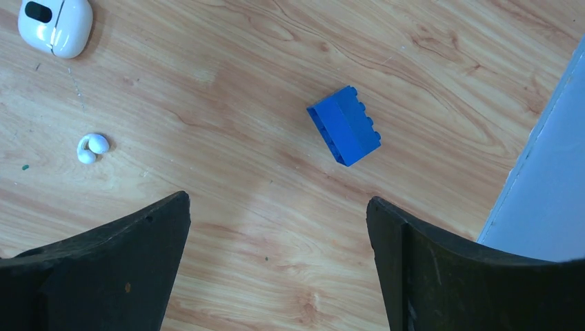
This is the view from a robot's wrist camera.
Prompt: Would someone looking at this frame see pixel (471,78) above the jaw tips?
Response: yes

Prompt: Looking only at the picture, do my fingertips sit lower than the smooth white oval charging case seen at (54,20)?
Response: yes

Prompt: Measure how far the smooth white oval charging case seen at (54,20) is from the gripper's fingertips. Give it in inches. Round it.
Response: 9

